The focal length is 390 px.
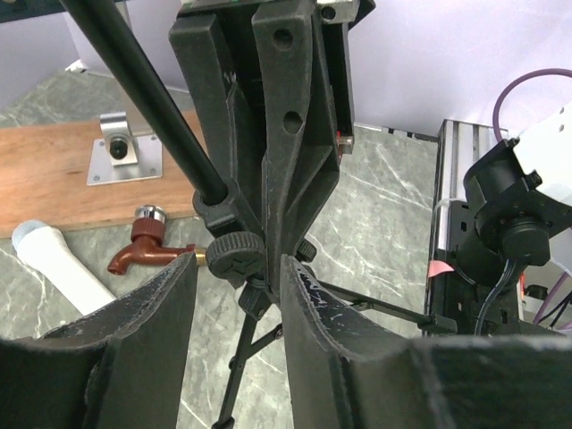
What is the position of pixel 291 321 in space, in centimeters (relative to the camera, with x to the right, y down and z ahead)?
(0.1, 2.8, 10.0)

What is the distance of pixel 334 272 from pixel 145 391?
0.372m

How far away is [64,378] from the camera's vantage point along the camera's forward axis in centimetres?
4.4

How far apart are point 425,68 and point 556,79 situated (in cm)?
17.0

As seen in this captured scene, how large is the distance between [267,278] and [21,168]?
1.622 feet

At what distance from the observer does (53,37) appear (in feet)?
2.268

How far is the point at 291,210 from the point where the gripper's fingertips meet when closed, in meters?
0.047

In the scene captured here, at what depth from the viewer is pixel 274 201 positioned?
0.566 ft

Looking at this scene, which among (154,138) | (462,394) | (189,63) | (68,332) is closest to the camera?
(462,394)

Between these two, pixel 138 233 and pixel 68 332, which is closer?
pixel 68 332

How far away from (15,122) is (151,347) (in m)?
0.687

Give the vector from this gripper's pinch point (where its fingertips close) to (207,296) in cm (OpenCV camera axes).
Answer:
(-6.5, 6.9, 25.9)

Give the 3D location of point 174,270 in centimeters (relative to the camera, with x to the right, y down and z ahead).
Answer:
(-3.5, 1.7, 11.8)

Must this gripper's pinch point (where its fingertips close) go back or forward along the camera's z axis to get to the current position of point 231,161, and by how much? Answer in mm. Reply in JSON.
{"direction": "forward", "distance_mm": 27}

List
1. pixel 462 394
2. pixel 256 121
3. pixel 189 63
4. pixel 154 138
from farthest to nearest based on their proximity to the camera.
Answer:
pixel 154 138, pixel 256 121, pixel 189 63, pixel 462 394

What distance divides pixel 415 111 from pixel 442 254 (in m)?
0.294

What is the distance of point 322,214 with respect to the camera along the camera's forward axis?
496mm

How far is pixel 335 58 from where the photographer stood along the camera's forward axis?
180mm

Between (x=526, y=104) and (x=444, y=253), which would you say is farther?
(x=526, y=104)

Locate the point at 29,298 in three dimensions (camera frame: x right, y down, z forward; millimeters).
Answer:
(-276, 90, 391)

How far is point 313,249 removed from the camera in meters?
0.226

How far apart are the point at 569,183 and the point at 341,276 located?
8.60 inches

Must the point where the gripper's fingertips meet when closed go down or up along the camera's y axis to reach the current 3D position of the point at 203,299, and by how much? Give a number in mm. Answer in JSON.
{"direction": "down", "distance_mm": 72}

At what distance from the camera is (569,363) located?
34 mm

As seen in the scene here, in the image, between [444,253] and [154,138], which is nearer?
[444,253]

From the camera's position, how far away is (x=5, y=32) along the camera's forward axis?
23.62 inches

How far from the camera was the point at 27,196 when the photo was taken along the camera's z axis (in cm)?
47.1
